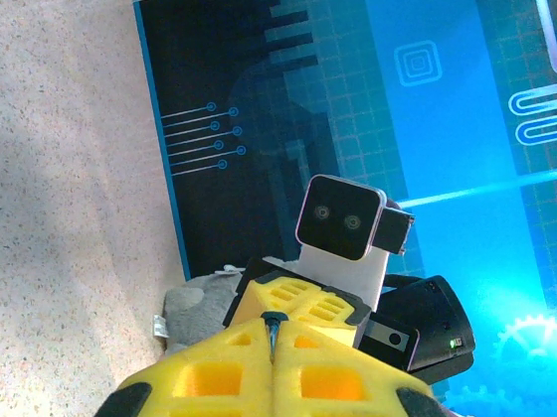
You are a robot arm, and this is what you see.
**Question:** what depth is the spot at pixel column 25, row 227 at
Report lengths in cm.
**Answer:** 27.9 cm.

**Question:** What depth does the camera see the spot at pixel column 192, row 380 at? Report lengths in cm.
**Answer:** 7.1 cm.

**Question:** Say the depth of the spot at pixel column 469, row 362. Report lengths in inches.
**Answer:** 11.0 in.

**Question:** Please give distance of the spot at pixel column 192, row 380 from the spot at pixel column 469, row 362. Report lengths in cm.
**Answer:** 26.9 cm.

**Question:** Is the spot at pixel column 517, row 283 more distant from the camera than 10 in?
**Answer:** Yes.

